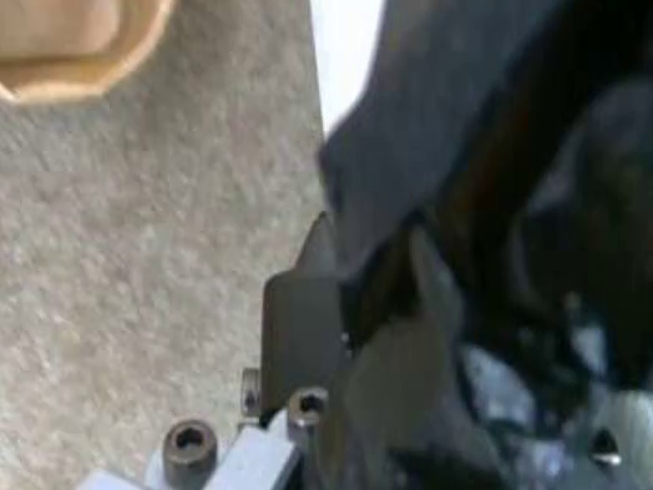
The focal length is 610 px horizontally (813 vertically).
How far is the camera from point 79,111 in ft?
0.83

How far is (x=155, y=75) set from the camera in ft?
0.87

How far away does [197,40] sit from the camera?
0.27 m

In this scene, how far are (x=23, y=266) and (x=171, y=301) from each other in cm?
6.3

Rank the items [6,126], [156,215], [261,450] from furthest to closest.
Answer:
[156,215] > [6,126] > [261,450]

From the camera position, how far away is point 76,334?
0.835 ft

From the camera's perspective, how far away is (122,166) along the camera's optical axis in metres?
0.26

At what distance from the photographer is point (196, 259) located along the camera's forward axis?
0.28 meters

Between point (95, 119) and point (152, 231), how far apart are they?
44mm

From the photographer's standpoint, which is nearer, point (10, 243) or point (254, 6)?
point (10, 243)

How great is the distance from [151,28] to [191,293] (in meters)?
0.10

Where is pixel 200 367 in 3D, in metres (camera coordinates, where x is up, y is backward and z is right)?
(-0.042, -0.276, -0.059)

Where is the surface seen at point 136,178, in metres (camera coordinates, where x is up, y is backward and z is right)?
(0.022, -0.263, -0.084)

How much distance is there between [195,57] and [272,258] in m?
0.08

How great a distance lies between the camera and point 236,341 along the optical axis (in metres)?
0.28

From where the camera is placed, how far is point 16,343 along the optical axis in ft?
0.80

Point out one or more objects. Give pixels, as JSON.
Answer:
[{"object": "black liner", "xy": [565, 125]}]

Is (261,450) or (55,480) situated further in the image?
(55,480)
